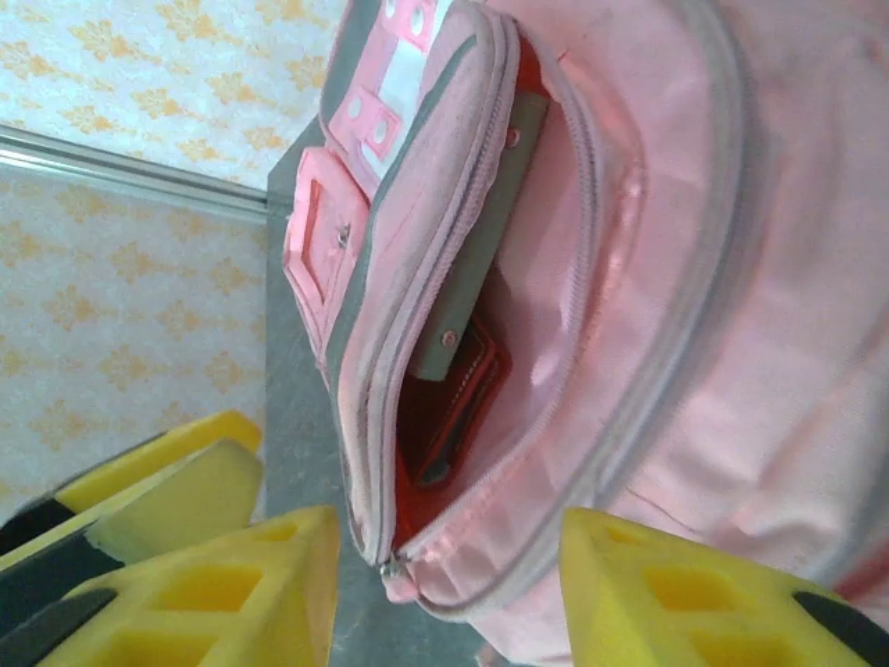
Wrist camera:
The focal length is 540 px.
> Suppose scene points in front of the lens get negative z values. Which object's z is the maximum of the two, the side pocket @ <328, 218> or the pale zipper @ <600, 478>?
the pale zipper
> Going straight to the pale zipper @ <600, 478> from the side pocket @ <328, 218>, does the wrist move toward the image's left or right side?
right
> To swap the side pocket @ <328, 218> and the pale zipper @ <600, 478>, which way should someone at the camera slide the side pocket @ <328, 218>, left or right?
right
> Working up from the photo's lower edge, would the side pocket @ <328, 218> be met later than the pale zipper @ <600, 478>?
yes
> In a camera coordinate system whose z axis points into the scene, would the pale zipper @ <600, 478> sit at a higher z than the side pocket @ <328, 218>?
no
